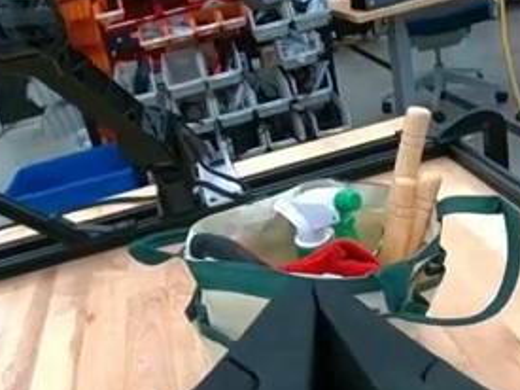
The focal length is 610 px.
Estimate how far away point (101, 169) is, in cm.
265.5
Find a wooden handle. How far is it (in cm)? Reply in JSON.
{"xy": [418, 118], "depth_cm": 42.4}
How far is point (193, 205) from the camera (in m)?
0.808
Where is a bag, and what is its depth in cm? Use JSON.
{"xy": [237, 284], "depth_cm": 40.2}
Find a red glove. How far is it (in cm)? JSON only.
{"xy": [343, 260], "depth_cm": 39.2}
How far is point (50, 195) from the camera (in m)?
2.403
